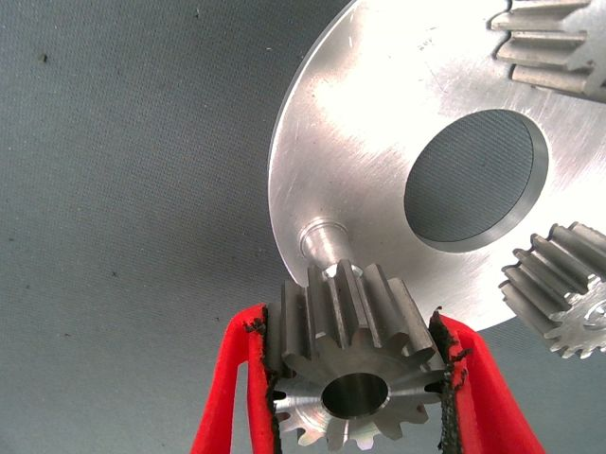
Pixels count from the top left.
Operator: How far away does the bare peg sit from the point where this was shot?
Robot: Approx. 11.6 cm
